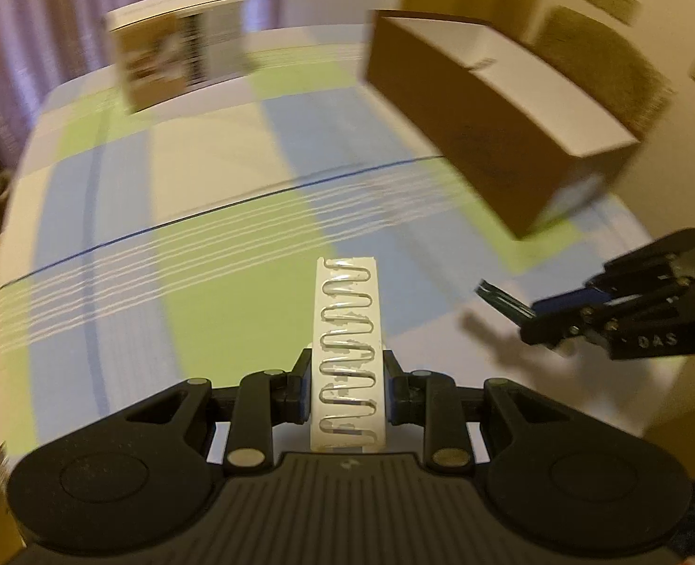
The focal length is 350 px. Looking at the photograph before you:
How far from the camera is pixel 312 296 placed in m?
0.276

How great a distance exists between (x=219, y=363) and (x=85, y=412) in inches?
4.76

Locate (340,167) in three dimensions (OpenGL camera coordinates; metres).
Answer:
(-0.008, 0.122, -0.358)

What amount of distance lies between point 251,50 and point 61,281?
18.85 inches

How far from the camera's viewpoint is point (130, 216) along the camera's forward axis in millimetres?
292

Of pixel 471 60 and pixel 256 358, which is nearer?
pixel 256 358

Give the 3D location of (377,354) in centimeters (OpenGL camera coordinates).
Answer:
(1.2, -2.8, -13.6)

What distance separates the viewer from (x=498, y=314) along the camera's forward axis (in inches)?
11.29

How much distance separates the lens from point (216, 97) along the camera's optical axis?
404 millimetres

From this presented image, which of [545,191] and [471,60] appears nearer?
[545,191]

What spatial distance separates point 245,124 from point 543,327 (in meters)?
0.376

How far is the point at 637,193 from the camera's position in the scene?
0.712 meters

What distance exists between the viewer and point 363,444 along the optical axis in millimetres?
116

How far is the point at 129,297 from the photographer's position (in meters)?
0.253

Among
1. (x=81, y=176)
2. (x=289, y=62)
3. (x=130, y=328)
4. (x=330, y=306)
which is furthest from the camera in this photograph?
(x=289, y=62)

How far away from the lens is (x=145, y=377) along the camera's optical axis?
22.3 centimetres

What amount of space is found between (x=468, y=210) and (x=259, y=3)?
4.633 feet

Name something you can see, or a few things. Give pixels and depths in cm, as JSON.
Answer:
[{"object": "printed carton", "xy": [177, 62], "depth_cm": 35.6}]
